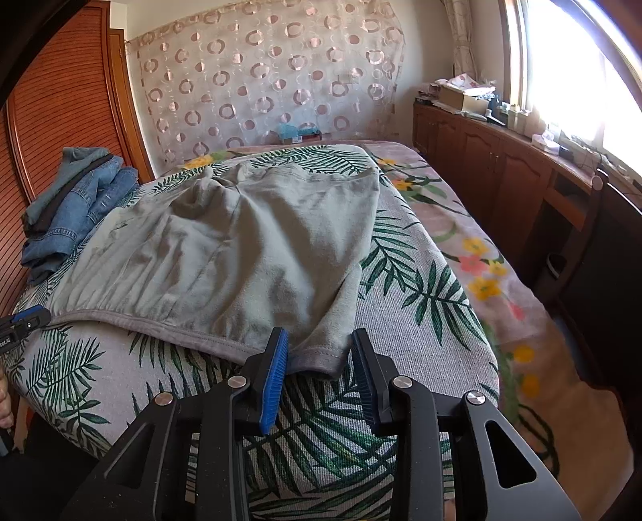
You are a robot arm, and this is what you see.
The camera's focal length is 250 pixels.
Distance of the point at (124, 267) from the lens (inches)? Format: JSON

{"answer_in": 6.8}

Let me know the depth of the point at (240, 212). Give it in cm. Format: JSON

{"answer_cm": 19.2}

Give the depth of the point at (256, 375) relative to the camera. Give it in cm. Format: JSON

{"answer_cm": 8.0}

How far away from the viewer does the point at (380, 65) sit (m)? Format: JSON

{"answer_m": 1.369}

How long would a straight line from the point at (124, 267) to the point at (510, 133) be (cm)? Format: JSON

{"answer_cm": 153.0}

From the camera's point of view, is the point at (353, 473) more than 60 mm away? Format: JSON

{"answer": true}

